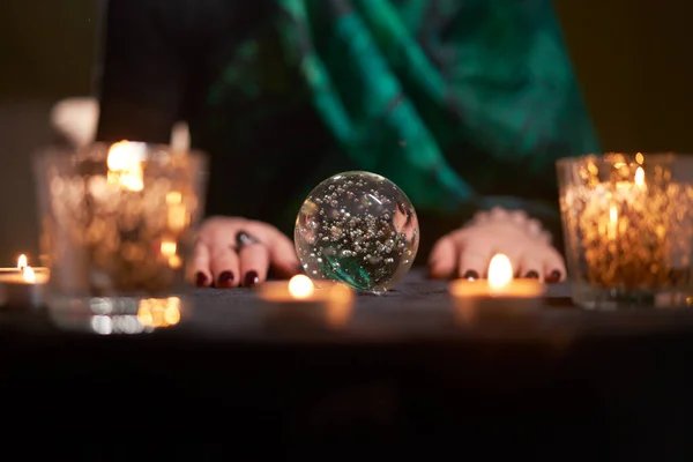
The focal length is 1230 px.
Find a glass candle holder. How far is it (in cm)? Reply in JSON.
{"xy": [118, 224], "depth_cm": 53.7}
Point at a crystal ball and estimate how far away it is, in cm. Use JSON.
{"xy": [357, 232], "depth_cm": 70.2}
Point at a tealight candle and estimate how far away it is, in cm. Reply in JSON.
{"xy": [306, 303], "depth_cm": 52.2}
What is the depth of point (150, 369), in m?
0.49
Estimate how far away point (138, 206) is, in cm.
54.1
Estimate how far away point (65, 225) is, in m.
0.54
